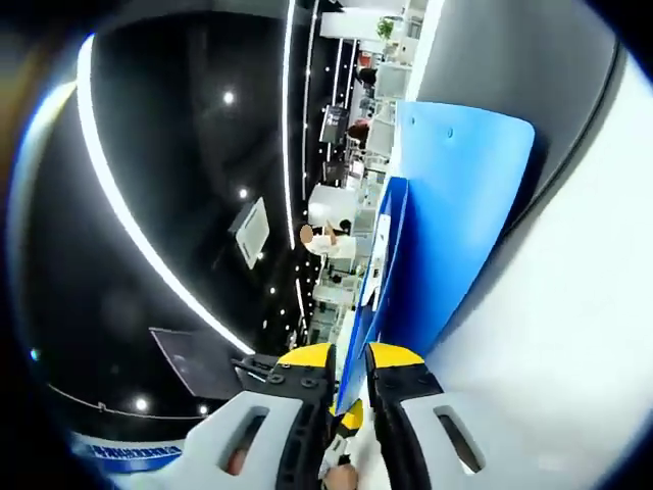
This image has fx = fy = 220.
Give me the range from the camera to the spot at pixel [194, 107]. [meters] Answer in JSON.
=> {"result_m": 1.606}
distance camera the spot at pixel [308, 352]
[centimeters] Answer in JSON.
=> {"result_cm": 9.6}
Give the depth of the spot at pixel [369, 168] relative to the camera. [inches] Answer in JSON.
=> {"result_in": 140.1}
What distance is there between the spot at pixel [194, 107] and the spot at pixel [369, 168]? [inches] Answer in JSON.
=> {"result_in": 114.6}
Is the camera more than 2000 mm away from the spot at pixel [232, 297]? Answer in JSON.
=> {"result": true}
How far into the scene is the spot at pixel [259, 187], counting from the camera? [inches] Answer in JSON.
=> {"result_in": 139.4}
